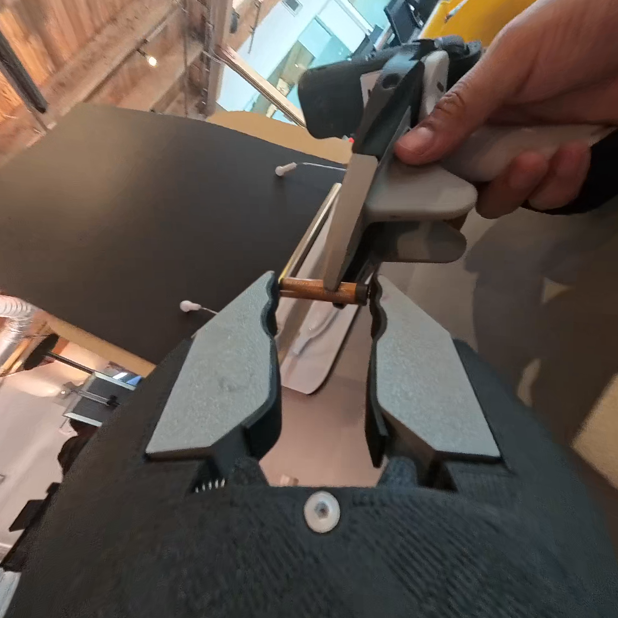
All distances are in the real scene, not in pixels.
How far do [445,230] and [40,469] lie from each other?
7.353 m

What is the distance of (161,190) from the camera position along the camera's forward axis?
34.9 centimetres

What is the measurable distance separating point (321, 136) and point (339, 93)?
0.034 metres

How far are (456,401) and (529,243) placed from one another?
0.572ft

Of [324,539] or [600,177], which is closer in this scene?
[324,539]

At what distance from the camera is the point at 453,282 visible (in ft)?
0.769

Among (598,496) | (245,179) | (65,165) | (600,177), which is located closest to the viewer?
(598,496)

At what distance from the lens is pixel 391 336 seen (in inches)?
3.66

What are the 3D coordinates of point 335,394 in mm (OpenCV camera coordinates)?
(28, 83, 296)

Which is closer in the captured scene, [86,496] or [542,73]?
[86,496]

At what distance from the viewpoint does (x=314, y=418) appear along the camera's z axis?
12.06 inches

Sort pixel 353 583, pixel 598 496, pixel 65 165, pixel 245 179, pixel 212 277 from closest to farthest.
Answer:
pixel 353 583, pixel 598 496, pixel 212 277, pixel 245 179, pixel 65 165

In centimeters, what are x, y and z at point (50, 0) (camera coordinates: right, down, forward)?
(-238.5, -286.7, 286.6)

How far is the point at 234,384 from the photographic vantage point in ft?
0.258

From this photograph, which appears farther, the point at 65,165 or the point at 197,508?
the point at 65,165

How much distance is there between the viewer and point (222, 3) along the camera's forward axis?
14.629 feet

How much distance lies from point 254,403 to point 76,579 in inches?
1.51

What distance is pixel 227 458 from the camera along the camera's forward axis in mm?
67

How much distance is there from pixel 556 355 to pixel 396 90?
0.148 m

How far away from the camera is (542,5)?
11.4 centimetres

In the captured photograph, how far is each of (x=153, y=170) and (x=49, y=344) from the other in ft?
12.086

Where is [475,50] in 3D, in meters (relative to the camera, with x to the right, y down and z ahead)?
(0.103, -0.159, 0.175)

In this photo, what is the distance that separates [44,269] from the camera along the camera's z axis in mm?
314
